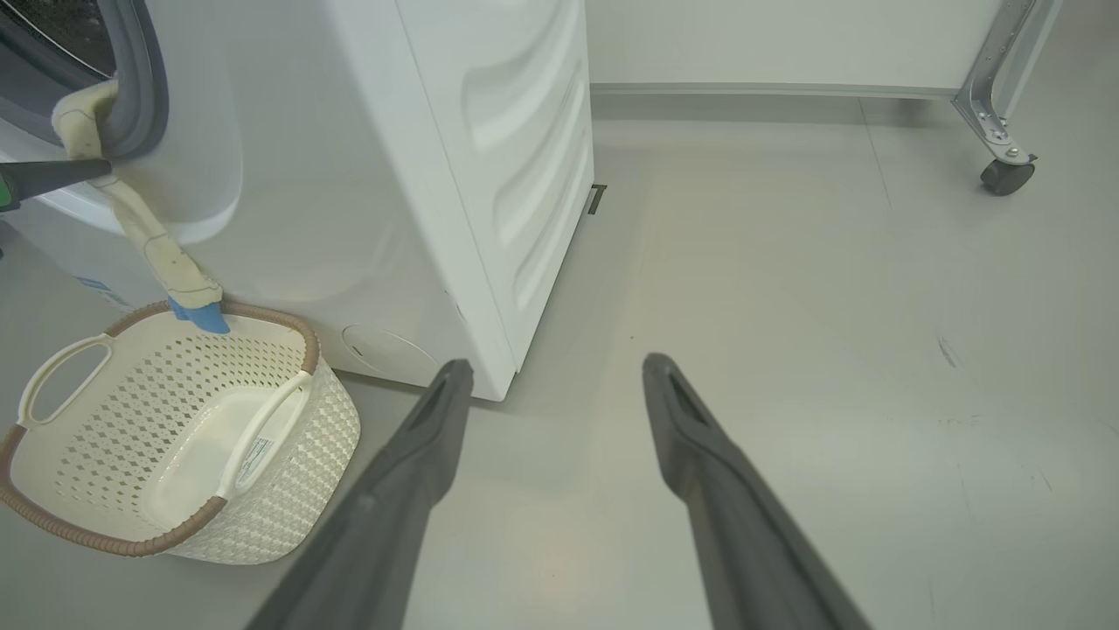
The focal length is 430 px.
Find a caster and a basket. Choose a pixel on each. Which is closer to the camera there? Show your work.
Caster: at (1004, 176), depth ≈ 59.6 cm
Basket: at (184, 460), depth ≈ 49.2 cm
Comparison: 49.2 < 59.6
Answer: basket
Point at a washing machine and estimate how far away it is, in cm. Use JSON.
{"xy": [347, 136], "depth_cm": 23.5}
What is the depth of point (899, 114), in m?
0.775
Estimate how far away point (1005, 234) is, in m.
0.573
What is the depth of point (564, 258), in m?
0.633
